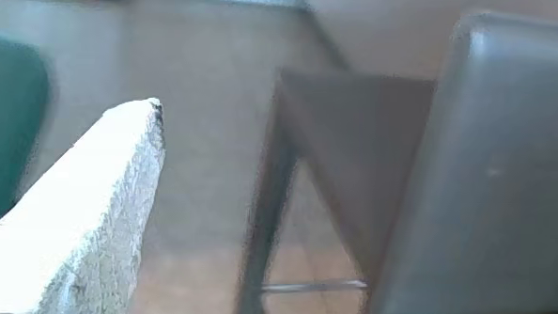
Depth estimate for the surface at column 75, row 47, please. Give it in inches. approximately 80.9 inches
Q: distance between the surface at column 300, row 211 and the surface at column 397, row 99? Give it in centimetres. approximately 76.2 centimetres
